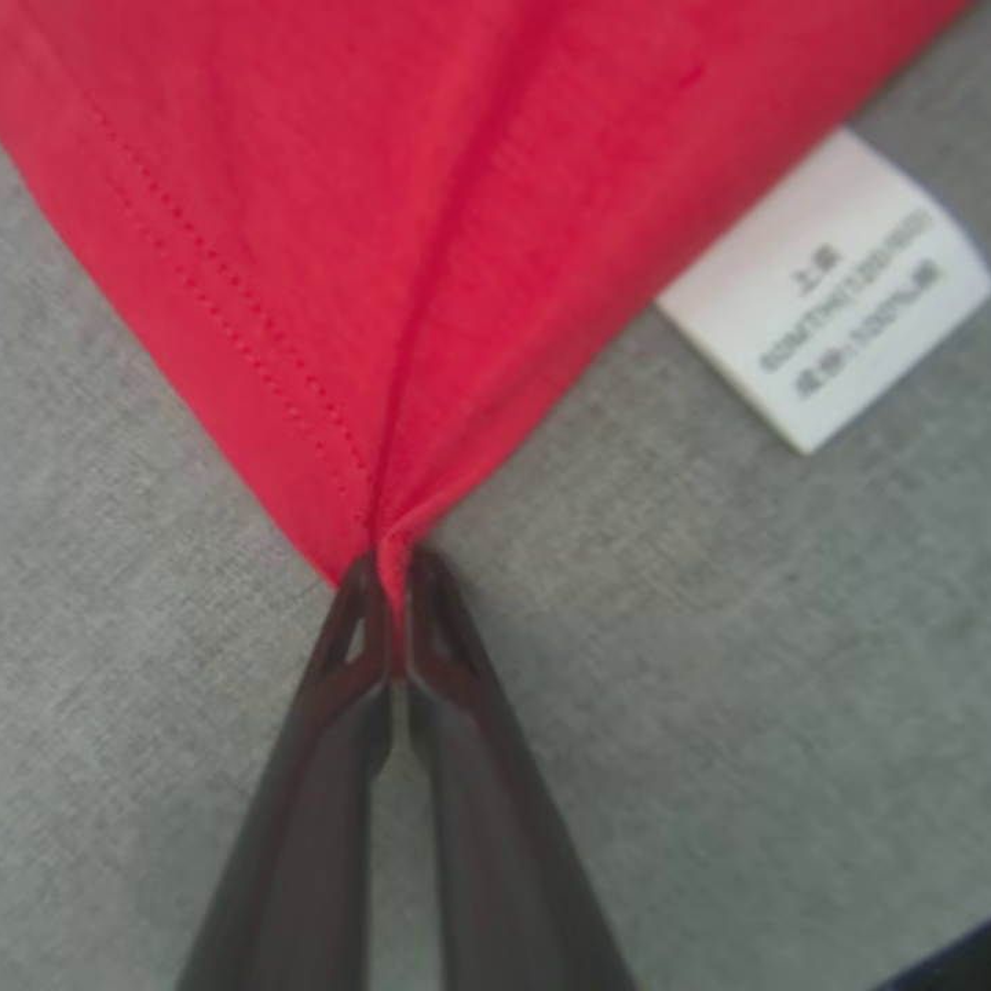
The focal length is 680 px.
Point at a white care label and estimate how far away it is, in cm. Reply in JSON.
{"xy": [845, 277], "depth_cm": 7.3}
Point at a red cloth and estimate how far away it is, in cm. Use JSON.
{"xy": [380, 194], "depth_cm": 8.4}
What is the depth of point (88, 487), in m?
0.100
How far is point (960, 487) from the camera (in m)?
0.077
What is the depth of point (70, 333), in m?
0.098
